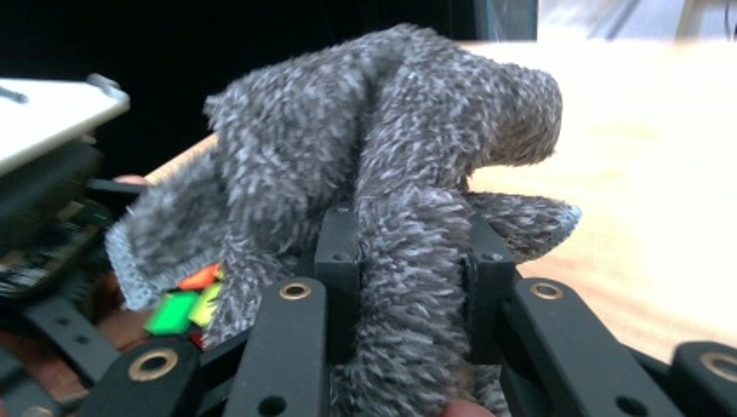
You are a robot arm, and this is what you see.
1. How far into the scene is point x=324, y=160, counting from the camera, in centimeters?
roughly 9.2 centimeters
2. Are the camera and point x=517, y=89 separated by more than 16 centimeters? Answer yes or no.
no
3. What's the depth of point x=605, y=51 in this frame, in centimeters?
roughly 41.5 centimeters
